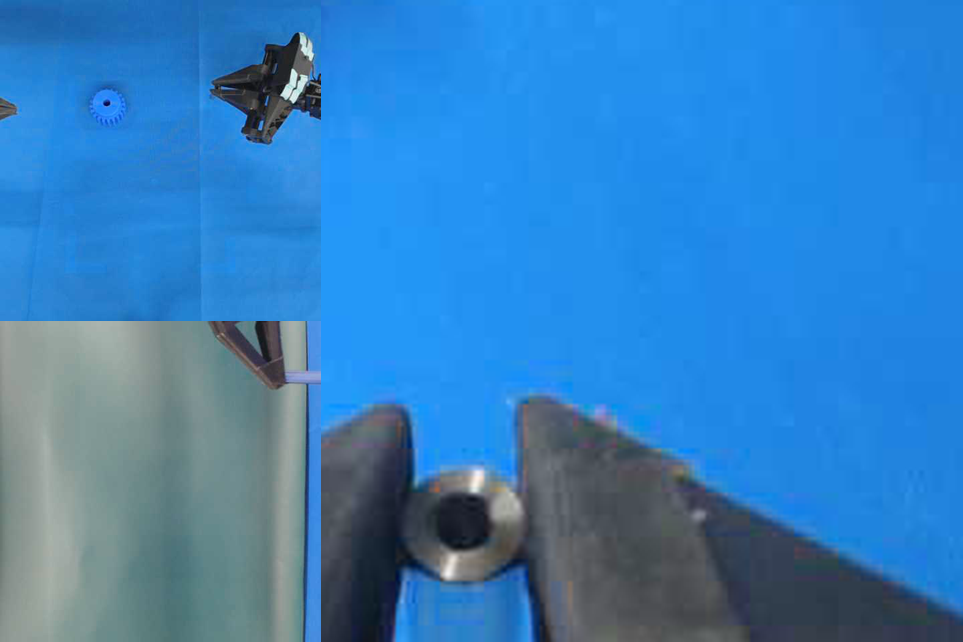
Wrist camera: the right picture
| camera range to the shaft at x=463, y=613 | 16 centimeters |
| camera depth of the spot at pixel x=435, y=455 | 29 centimeters |
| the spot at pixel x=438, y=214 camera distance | 32 centimeters |
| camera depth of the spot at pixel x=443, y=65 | 34 centimeters |
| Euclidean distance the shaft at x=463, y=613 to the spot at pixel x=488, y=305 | 15 centimeters |
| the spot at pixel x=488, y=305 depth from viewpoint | 31 centimeters |
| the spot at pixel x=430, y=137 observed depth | 33 centimeters |
